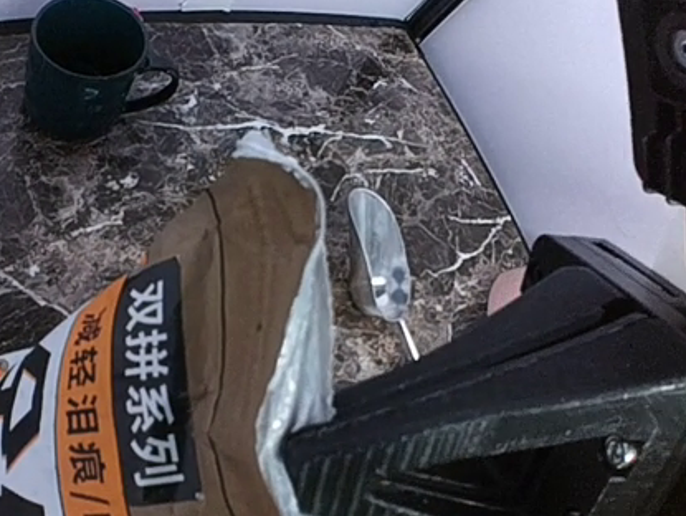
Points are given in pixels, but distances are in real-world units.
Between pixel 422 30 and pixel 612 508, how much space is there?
0.786 m

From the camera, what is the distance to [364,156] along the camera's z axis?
0.588m

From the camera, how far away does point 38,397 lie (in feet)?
0.444

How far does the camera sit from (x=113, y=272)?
1.282 ft

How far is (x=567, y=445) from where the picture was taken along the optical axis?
10.7 centimetres

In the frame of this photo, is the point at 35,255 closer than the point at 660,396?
No

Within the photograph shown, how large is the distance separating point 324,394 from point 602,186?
670 millimetres

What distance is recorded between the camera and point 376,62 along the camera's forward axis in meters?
0.669

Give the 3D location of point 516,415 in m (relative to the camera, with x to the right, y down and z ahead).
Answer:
(0.030, 0.026, 0.090)

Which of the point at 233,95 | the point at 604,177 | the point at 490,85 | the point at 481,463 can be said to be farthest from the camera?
the point at 490,85

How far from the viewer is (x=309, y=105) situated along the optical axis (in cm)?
57.4

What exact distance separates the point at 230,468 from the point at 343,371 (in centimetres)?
37.3

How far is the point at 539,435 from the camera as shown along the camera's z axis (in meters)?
0.092

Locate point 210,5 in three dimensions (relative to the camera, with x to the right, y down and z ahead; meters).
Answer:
(-0.141, -0.278, 0.571)

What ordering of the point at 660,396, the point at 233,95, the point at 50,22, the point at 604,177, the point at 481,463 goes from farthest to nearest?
the point at 604,177 > the point at 233,95 > the point at 50,22 > the point at 481,463 > the point at 660,396

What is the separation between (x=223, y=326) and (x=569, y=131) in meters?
0.681

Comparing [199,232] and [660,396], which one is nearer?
[660,396]

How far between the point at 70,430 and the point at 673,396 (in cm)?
13.3

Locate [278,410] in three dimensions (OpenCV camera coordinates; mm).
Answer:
(-11, 26, 95)

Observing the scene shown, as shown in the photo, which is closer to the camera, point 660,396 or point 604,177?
point 660,396

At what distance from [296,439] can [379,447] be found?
0.014 m

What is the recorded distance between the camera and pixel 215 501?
10.3cm

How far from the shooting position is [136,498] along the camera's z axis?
0.367 feet
